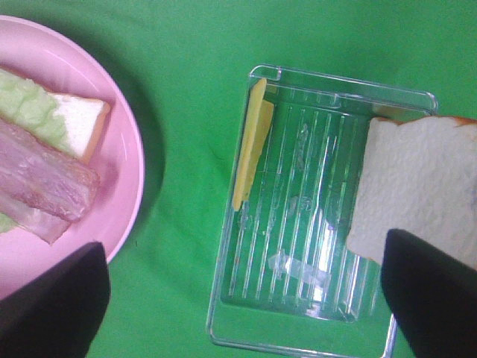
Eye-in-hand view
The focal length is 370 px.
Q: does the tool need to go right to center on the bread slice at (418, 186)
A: yep
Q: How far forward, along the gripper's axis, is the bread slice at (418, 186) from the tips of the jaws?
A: The bread slice at (418, 186) is 0.104m ahead.
